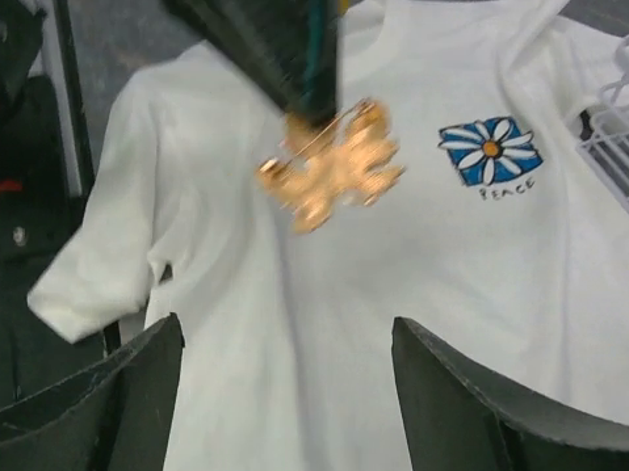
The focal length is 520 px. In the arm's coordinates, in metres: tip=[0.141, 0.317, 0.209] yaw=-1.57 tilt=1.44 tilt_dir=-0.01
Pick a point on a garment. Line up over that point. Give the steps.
Garment: pixel (500, 245)
Spot straight below the gripper: (275, 466)
Offset right in the image ≈ 0.172 m
Offset up in the image ≈ 0.160 m
Image right, in the arm's axes = (cos(yaw), sin(yaw)) = (cos(-1.57), sin(-1.57)) = (0.001, -1.000)
Image up, in the arm's axes = (-sin(yaw), cos(yaw)) = (1.000, 0.001)
Move = offset right × image right + offset up × image up = 0.172 × (0.001, -1.000) + 0.160 × (1.000, 0.001) = (0.160, -0.172) m
New position = tip + move = (0.141, 0.317) + (0.160, -0.172) = (0.301, 0.145) m
Length of the move = √(0.160² + (-0.172)²) = 0.235 m
Lined up to begin with (within 0.02 m)? 0.235 ≥ 0.02, so no
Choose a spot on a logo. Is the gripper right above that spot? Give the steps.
Logo: pixel (489, 151)
Spot straight below the gripper: (275, 466)
Offset right in the image ≈ 0.183 m
Offset up in the image ≈ 0.258 m
Image right, in the arm's axes = (cos(yaw), sin(yaw)) = (cos(-1.57), sin(-1.57)) = (0.001, -1.000)
Image up, in the arm's axes = (-sin(yaw), cos(yaw)) = (1.000, 0.001)
Move = offset right × image right + offset up × image up = 0.183 × (0.001, -1.000) + 0.258 × (1.000, 0.001) = (0.258, -0.183) m
New position = tip + move = (0.141, 0.317) + (0.258, -0.183) = (0.399, 0.134) m
Length of the move = √(0.258² + (-0.183)²) = 0.316 m
Lined up (within 0.02 m)? 0.316 ≥ 0.02, so no
